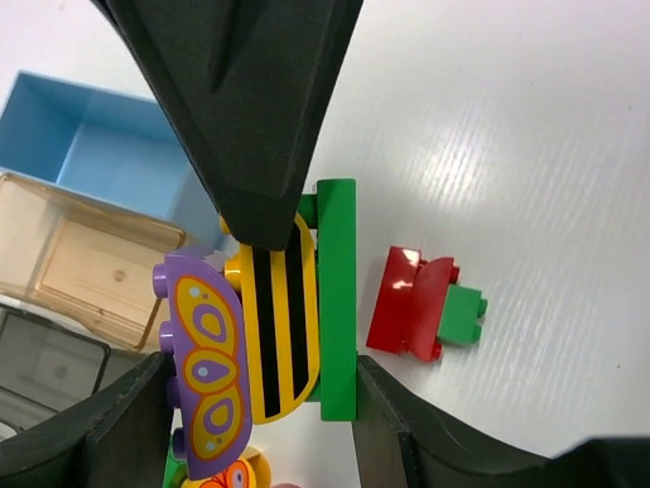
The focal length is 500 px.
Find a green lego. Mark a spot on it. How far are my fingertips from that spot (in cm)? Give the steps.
Where the fingertips would meet: at (262, 365), depth ≈ 14.9 cm
Green lego: at (335, 192), depth ≈ 12.5 cm
Forward = object depth - fingertip depth = 12.5 - 14.9 = -2.4 cm
Right of the fingertips ≈ 1.9 cm
Down from the fingertips ≈ -4.6 cm
Straight-line distance = √(forward² + right² + down²) = √((-2.4)² + 1.9² + (-4.6)²) = 5.5 cm
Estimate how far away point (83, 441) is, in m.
0.084
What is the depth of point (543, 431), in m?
0.290
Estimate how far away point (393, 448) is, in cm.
9.1
